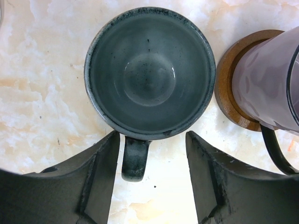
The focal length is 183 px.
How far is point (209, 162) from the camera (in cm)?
8.5
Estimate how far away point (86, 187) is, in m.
0.08
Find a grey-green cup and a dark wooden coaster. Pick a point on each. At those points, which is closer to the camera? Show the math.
Grey-green cup: pixel (149, 70), depth ≈ 15.1 cm
Dark wooden coaster: pixel (226, 89), depth ≈ 19.5 cm
Compare the depths: 15.1 < 19.5
Answer: grey-green cup
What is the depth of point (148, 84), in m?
0.15
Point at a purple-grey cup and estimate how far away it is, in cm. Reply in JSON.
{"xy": [266, 84], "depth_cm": 13.3}
